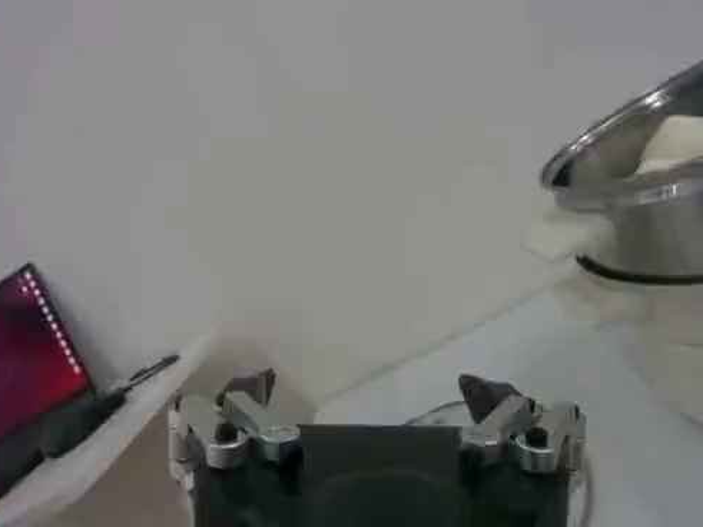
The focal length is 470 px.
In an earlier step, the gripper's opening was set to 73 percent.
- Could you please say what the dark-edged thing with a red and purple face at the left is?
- It appears to be a screen or display panel showing red and purple, with a row of small light marks.
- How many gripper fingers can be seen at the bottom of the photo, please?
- Two gripper fingers.
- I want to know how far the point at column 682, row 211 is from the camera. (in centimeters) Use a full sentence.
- The point at column 682, row 211 has a depth from the camera of 25.2 cm.
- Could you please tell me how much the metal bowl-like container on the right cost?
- Sorry, I can't tell from a photo.
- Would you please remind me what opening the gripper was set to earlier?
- The gripper's opening was set to 73 percent.
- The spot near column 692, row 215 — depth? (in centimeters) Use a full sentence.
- The spot near column 692, row 215 has a depth from the camera of 24.9 cm.
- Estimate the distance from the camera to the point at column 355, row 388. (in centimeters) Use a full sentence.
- The camera sees the point at column 355, row 388 at a depth of 78.1 cm.
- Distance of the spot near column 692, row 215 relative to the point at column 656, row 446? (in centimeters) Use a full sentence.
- Measured point to point, the point at column 656, row 446 and the spot near column 692, row 215 are 22.4 cm apart.
